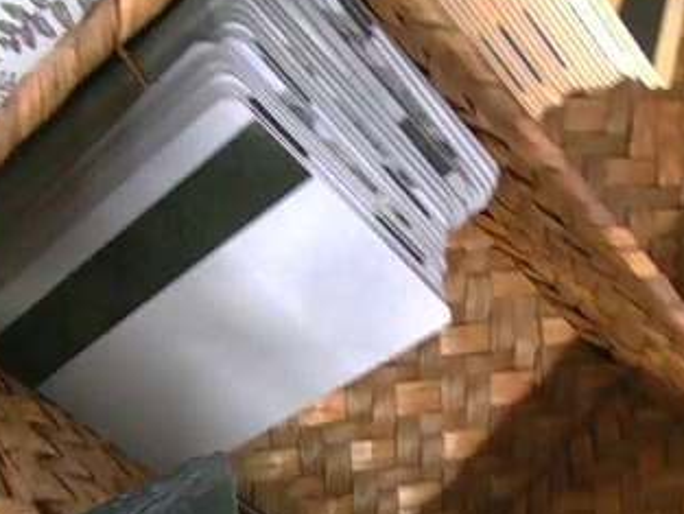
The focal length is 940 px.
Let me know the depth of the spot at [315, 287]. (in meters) Estimated at 0.171 meters.
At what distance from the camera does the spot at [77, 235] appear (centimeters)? Depth: 17.4 centimeters.
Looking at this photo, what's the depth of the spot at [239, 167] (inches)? Roughly 6.3 inches.
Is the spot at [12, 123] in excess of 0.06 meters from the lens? Yes
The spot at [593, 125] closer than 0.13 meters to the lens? No
